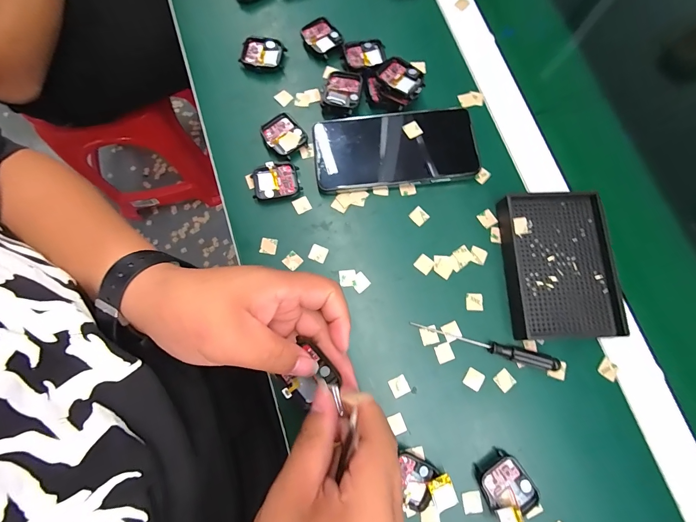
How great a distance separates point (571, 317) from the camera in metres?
0.30

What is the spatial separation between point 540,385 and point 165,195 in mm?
1002

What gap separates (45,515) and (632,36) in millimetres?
1858

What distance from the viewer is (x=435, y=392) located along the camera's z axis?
11.84 inches

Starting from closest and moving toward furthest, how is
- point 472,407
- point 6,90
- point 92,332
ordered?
1. point 92,332
2. point 472,407
3. point 6,90

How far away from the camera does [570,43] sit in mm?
749

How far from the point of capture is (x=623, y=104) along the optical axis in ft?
5.32

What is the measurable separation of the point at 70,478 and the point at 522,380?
0.33 metres

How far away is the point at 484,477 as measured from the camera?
27.8 cm

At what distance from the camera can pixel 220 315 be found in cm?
20.1

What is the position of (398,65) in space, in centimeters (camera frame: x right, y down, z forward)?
(5.2, -20.0, 34.2)

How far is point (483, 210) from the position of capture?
0.34m

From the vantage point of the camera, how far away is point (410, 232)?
1.090 ft

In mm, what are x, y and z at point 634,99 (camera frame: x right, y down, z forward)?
(1367, -771, 1597)

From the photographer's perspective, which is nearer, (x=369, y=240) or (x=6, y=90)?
(x=369, y=240)

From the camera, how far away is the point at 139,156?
1095mm

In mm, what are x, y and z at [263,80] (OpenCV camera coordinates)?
(-94, -200, 370)

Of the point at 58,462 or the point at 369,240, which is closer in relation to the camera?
the point at 58,462

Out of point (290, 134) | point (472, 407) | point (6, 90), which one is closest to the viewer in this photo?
point (472, 407)

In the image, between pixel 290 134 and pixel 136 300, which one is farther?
pixel 290 134

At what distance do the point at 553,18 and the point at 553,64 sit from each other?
0.10 m

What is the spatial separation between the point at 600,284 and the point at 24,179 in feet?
1.62
